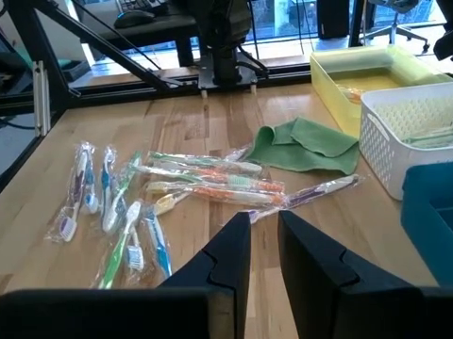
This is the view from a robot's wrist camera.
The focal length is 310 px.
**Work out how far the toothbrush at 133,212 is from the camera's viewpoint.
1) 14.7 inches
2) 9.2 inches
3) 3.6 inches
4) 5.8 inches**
1)

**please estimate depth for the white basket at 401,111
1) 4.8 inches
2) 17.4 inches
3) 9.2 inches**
2)

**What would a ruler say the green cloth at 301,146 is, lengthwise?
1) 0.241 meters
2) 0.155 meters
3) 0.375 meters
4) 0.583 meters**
2)

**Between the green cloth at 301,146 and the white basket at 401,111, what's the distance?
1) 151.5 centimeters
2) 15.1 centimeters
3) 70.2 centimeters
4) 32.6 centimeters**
2)

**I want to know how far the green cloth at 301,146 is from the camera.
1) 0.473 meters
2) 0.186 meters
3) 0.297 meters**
1)

